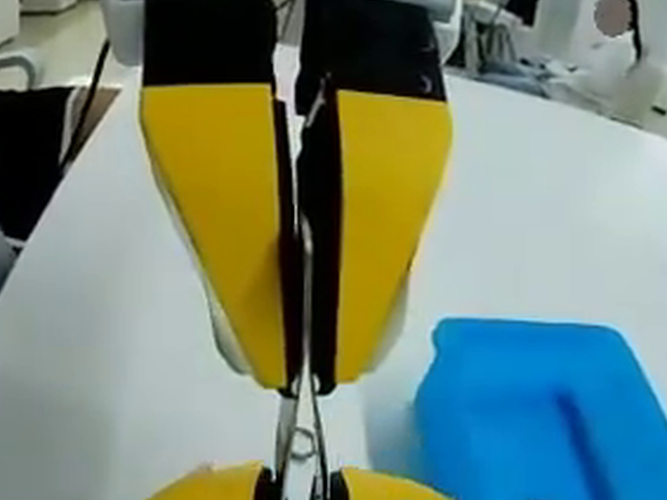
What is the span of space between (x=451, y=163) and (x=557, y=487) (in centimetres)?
35.6

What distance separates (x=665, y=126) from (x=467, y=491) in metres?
3.69

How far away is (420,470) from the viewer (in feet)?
0.73

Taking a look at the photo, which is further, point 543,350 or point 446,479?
point 543,350

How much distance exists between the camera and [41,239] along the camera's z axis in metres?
0.29

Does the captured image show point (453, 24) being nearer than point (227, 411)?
Yes

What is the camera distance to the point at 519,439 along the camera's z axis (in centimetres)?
24.4

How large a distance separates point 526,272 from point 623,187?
1.093 ft

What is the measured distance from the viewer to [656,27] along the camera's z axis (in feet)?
10.69

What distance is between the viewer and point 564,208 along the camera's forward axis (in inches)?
19.12

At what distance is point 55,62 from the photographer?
93.79 inches

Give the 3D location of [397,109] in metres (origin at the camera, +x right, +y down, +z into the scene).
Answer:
(0.011, -0.023, 0.080)

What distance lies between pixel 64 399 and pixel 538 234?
396mm

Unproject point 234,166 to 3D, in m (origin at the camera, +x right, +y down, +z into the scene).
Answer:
(-0.014, -0.012, 0.071)

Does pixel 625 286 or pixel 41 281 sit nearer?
pixel 41 281

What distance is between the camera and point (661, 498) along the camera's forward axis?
0.612 feet

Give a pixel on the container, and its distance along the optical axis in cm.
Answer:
[585, 449], 24.2 cm

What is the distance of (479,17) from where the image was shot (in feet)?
6.79
